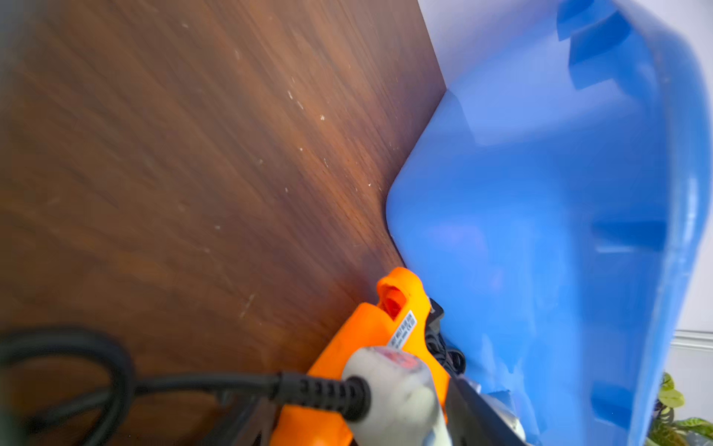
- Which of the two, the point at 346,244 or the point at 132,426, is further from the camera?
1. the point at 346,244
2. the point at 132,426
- 1.
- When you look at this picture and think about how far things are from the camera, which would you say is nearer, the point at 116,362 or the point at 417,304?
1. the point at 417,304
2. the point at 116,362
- 2.
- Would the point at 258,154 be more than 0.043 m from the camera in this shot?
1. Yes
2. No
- 1.
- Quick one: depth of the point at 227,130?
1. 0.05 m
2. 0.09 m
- 2.
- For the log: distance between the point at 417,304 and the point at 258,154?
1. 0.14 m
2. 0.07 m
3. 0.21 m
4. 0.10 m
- 4.
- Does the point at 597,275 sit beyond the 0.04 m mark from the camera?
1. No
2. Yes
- 2.
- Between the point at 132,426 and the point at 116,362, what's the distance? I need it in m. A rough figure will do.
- 0.02 m
